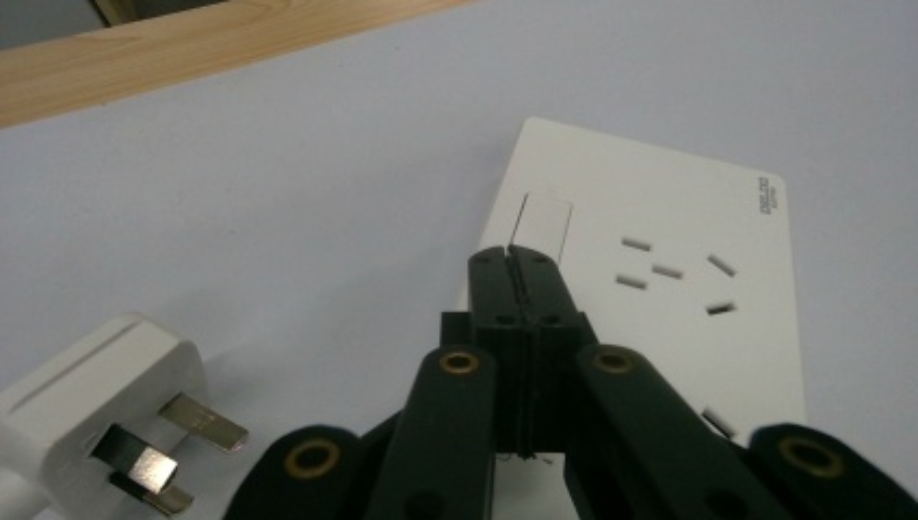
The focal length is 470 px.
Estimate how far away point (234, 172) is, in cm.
17.4
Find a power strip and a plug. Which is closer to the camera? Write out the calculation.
Power strip: at (659, 222), depth ≈ 13.4 cm
Plug: at (107, 406), depth ≈ 9.2 cm
Compare the depths: 9.2 < 13.4
Closer to the camera: plug
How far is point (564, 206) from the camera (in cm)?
13.5
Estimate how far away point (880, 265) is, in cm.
15.7
